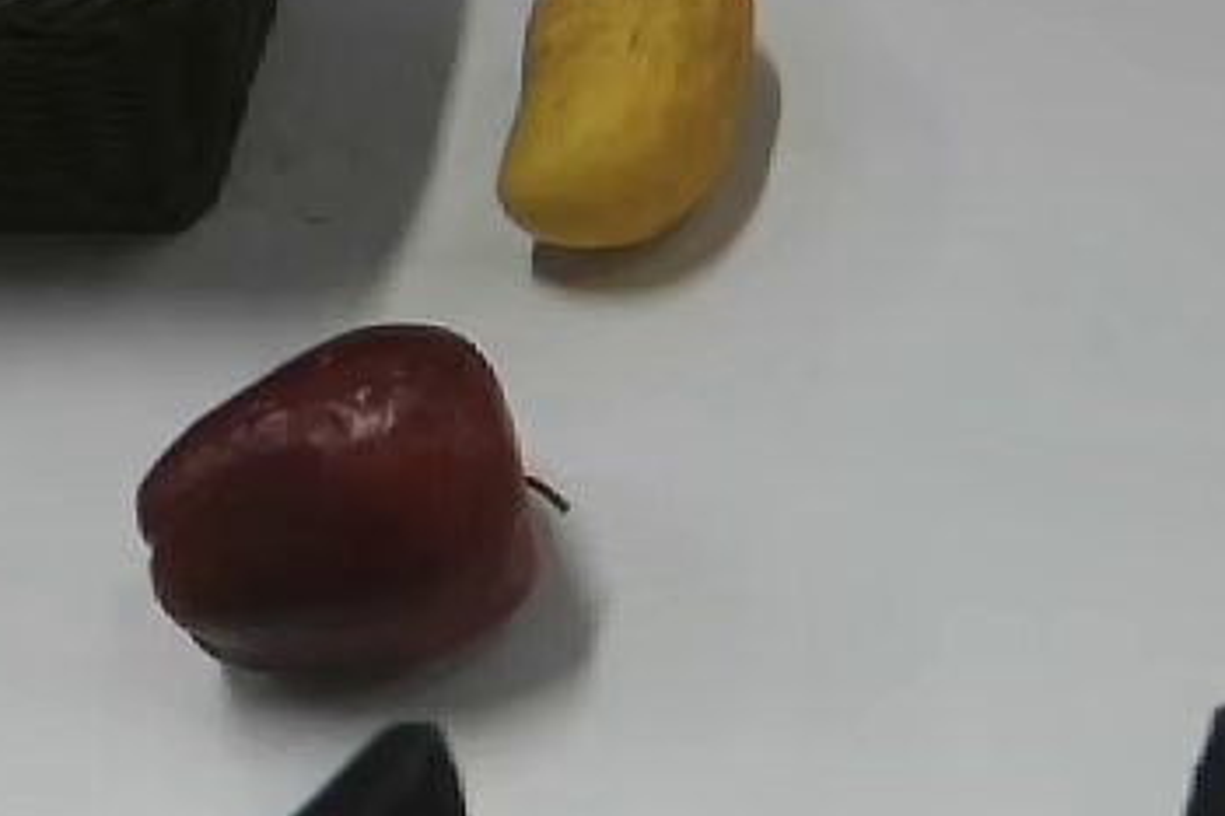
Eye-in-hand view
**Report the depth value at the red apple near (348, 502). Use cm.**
Along the camera's viewing axis, the red apple near (348, 502) is 33.8 centimeters out.

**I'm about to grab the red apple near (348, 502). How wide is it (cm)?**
Edge to edge, the red apple near (348, 502) spans 7.8 centimeters.

